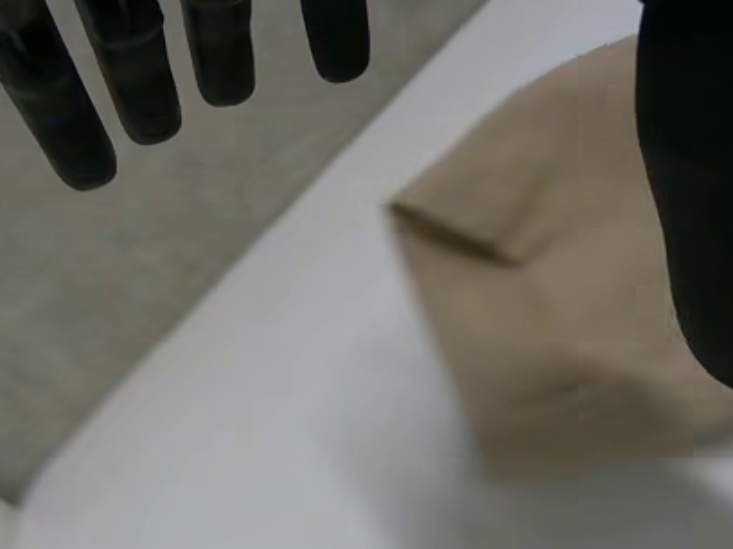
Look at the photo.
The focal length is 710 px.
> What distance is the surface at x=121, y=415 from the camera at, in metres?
0.620 metres.
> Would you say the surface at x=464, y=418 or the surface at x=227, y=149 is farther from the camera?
The surface at x=227, y=149.
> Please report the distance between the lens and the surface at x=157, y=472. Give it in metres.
0.487 metres.
